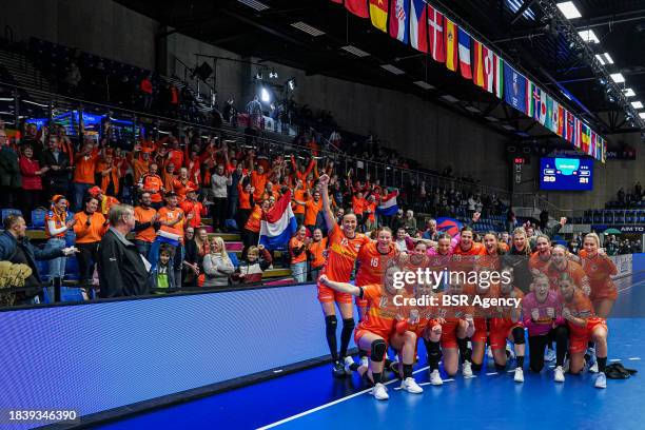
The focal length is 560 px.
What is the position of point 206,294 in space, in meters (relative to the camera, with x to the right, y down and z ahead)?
(-1.24, 0.85, 5.96)

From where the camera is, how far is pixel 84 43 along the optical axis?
16516 mm

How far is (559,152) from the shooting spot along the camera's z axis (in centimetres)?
3491

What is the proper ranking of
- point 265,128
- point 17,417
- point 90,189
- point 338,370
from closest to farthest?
point 17,417, point 338,370, point 90,189, point 265,128

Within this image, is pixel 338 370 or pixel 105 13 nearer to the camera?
pixel 338 370

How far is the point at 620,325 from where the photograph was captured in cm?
1035

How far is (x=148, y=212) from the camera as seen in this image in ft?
28.8

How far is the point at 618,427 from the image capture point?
4828mm

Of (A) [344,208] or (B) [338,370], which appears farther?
(A) [344,208]

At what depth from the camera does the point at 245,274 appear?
732 centimetres

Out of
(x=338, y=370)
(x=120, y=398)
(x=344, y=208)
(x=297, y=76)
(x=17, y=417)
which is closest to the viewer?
(x=17, y=417)

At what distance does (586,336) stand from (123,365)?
201 inches

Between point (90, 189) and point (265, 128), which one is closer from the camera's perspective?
point (90, 189)

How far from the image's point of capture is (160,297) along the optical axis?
5.48m

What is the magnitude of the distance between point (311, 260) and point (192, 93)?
1057 cm

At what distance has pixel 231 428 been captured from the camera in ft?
15.8

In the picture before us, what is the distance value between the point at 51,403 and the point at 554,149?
115 ft

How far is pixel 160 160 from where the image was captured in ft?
36.9

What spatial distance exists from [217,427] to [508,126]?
2938cm

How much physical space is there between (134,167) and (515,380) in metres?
7.85

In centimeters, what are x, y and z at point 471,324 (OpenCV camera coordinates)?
(178, 130, 668)

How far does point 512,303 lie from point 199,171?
775 cm

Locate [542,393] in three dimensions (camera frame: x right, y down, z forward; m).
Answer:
(2.32, 1.89, 5.91)
